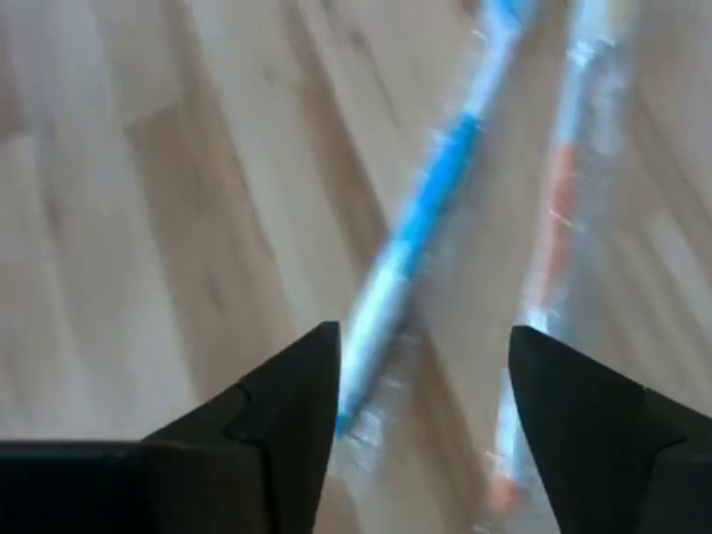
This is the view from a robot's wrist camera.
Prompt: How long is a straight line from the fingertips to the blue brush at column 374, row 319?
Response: 5.3 cm.

